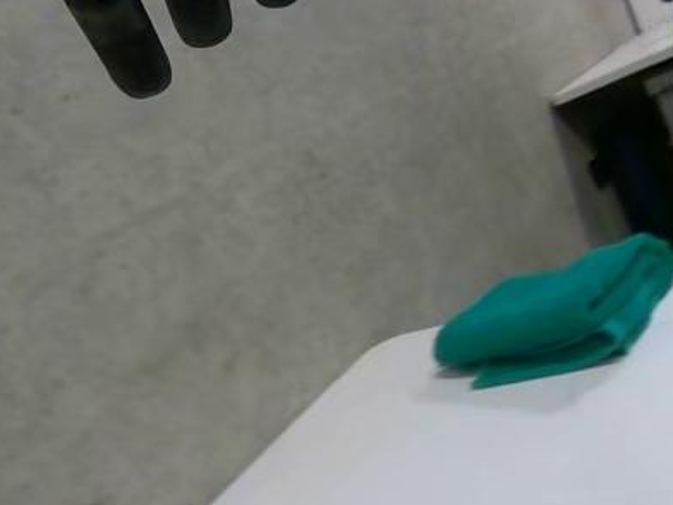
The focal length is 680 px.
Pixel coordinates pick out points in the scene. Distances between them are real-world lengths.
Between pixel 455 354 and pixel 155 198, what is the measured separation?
1.228 ft

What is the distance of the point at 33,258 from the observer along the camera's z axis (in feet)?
2.18

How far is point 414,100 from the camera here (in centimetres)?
120.5

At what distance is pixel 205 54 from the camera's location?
34.72 inches

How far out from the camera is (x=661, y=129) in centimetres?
169.5

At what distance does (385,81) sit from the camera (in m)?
1.16

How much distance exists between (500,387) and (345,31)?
2.307 feet

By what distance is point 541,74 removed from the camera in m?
1.66

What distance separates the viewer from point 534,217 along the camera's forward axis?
1.44 m

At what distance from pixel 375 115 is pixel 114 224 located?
51.9 cm

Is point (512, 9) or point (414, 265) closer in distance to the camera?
point (414, 265)

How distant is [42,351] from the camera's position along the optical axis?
2.131 feet

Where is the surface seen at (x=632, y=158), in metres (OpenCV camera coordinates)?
(0.802, -0.254, 1.751)

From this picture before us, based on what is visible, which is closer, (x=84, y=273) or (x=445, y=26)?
(x=84, y=273)

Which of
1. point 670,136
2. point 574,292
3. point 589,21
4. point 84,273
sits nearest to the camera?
point 574,292

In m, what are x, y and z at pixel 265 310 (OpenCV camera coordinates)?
(-0.086, 0.071, 0.848)

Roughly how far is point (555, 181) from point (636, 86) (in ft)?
1.33

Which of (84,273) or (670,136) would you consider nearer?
(84,273)

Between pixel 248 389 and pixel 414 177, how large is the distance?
1.668 feet

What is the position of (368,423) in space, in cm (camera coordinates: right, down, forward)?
(3.4, 18.0, 71.1)

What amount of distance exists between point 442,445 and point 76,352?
358mm

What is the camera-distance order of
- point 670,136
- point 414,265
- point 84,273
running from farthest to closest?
1. point 670,136
2. point 414,265
3. point 84,273

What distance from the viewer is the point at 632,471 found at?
42.1 cm
